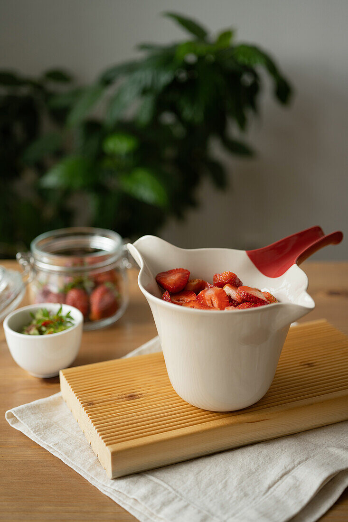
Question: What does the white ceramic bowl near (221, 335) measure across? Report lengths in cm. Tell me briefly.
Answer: It's about 17.4 cm across.

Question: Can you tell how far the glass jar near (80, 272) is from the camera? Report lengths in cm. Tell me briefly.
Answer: 93.7 cm.

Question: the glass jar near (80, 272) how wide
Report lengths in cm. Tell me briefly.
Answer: About 10.1 cm, judging by the image.

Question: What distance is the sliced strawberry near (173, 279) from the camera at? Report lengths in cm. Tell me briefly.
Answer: 75.1 cm from the camera.

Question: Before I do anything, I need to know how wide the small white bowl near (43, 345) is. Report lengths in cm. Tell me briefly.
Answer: It's about 7.9 cm across.

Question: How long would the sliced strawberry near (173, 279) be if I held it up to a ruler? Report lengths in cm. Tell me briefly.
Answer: 3.1 cm, roughly.

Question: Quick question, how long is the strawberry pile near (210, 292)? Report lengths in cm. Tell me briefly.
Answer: It comes to about 11.3 cm.

